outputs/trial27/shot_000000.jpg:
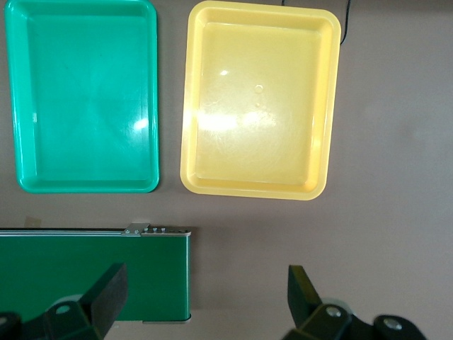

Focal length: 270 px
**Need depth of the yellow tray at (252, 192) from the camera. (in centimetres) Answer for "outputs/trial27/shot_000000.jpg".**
49.9 cm.

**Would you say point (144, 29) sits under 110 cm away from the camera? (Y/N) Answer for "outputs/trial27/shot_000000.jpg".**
Y.

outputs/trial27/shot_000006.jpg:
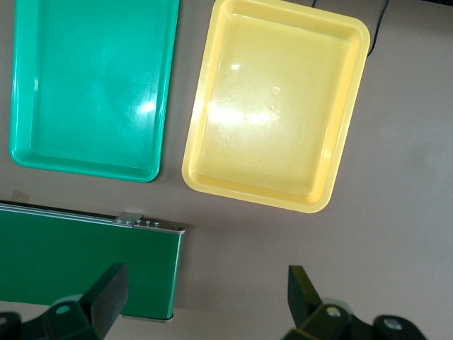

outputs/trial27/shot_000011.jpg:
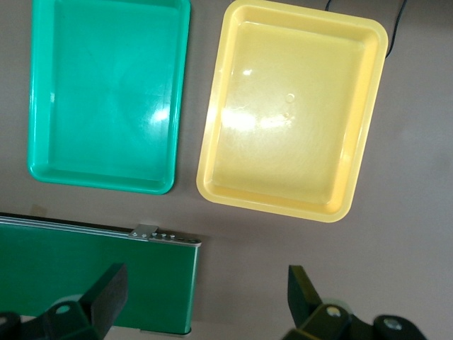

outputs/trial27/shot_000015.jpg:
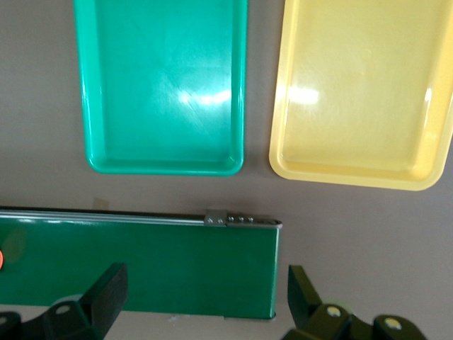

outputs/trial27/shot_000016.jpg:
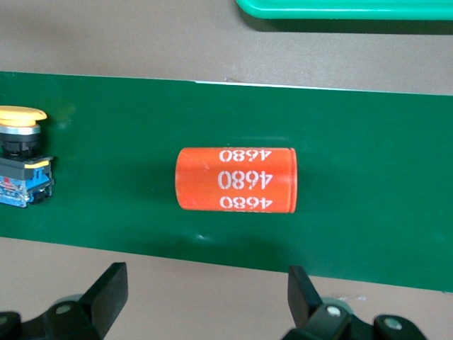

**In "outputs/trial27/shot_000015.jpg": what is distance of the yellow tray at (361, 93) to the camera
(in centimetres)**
42.1 cm.

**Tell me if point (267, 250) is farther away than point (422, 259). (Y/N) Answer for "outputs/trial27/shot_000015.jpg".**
N.

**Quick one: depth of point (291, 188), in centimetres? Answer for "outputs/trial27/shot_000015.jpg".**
45.6 cm.

